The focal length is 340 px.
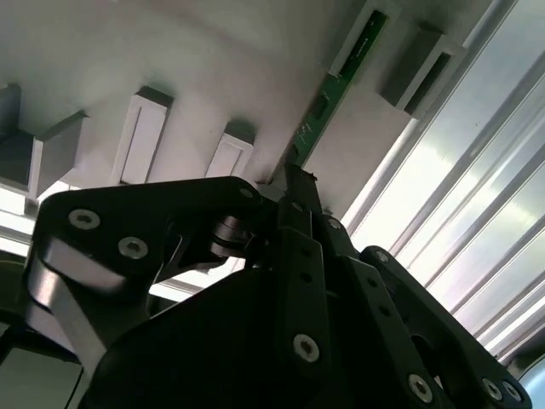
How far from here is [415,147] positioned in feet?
0.656

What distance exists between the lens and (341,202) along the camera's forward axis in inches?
8.31

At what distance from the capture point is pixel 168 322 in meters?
0.066

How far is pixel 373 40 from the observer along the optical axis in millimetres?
138

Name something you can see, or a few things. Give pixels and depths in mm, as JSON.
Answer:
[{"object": "grey plastic tray", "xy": [213, 68], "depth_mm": 168}]

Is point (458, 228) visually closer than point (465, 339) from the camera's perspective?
No

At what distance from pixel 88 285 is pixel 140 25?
5.33 inches

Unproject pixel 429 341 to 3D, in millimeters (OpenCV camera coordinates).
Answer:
(46, 41, 98)

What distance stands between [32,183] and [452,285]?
281 mm

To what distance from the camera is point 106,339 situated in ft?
0.211

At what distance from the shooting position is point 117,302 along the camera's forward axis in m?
0.071

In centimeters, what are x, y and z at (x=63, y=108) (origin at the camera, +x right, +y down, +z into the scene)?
(-11.1, -5.0, 17.8)

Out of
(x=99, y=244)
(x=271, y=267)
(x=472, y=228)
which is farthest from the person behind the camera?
(x=472, y=228)

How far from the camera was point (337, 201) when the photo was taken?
0.211 m

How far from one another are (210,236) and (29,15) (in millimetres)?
142

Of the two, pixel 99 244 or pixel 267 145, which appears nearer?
pixel 99 244

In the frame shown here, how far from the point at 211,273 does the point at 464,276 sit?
19.1cm

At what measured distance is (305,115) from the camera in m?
0.179
